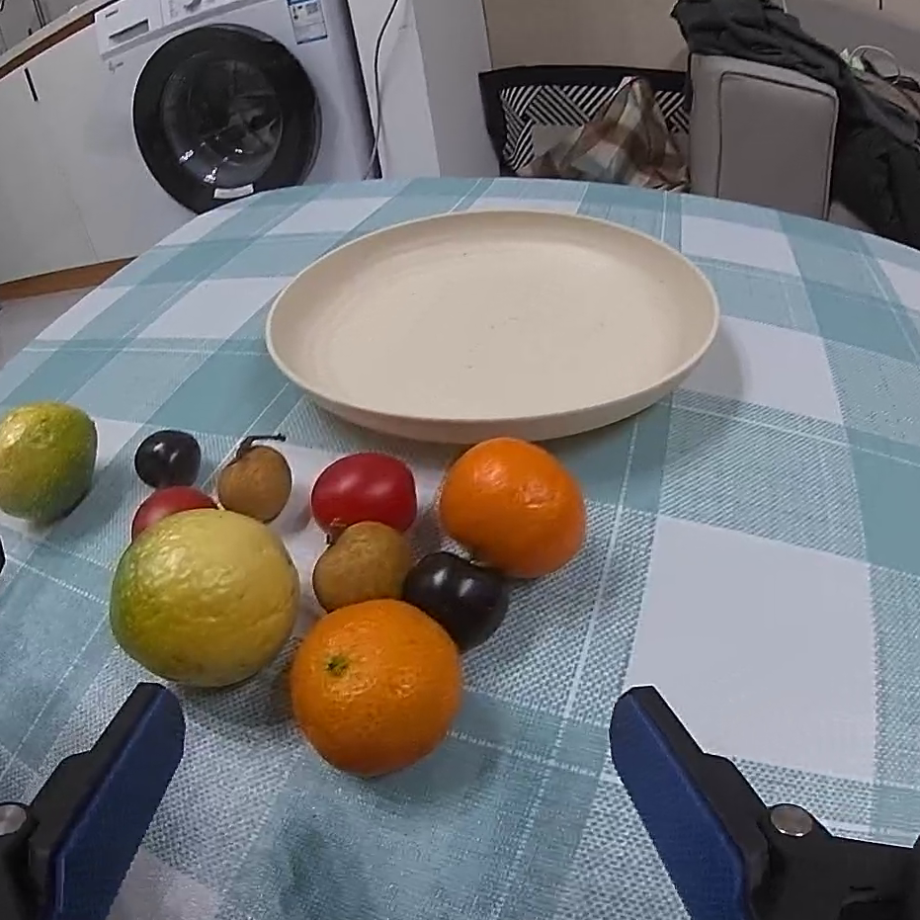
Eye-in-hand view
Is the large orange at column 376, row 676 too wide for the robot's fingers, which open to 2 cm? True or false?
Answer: true
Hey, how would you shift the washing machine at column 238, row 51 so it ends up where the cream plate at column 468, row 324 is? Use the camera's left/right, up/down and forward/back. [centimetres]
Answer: 34.2 to the right, 85.6 down, 61.3 back
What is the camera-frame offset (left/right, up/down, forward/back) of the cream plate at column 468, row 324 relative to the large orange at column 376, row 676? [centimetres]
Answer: 3.8 to the right, 12.6 up, 14.2 forward
